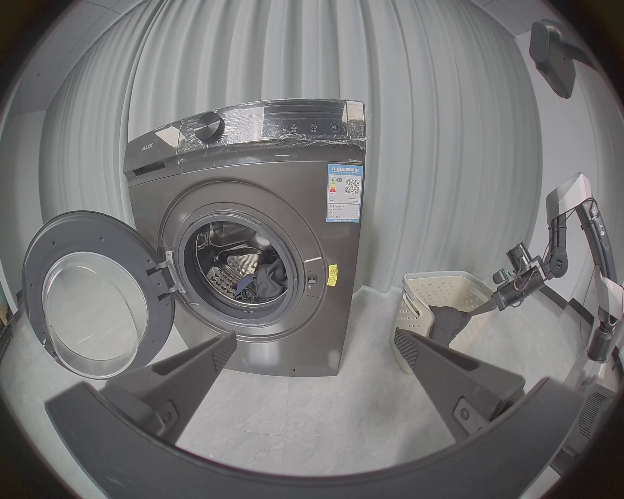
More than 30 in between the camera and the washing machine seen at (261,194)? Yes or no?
No.
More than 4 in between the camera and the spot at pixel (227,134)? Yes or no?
Yes.
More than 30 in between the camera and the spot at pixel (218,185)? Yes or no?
No.
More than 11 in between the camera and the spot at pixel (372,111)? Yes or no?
Yes.
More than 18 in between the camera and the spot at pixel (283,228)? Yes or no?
No.
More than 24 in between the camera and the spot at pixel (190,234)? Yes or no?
No.
